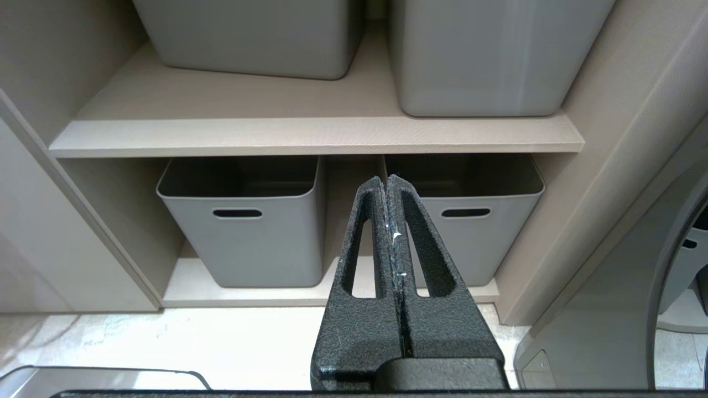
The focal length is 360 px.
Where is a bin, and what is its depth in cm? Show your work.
Pixel: (244, 202)
Edge pixels: (177, 223), (323, 221)
Apparent size = sqrt((323 - 177)^2 + (223 - 221)^2) = 146 px
True size ≈ 24.6 cm
Depth = focal length * true size / apparent size = 360 * 24.6 / 146 = 60.7 cm
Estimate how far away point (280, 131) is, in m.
0.50
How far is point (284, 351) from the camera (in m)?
0.73
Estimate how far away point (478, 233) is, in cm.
64.6
